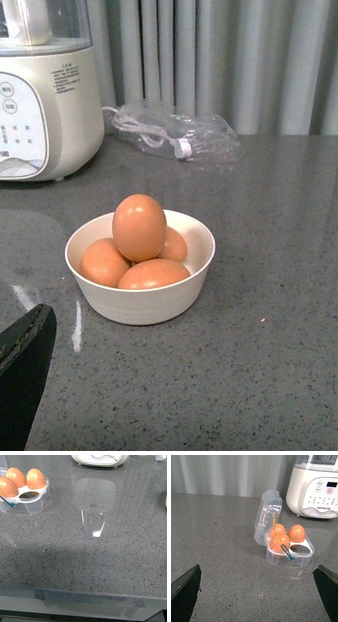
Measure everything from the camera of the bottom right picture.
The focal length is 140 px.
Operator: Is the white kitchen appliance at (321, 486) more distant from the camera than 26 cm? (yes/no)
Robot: yes
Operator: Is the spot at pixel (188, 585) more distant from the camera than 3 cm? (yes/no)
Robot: yes
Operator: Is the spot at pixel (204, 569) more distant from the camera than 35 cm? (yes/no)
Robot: no
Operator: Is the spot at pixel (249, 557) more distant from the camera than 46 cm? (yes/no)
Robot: no
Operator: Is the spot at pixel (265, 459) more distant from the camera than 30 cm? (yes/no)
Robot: yes
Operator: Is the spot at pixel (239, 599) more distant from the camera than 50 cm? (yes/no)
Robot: no
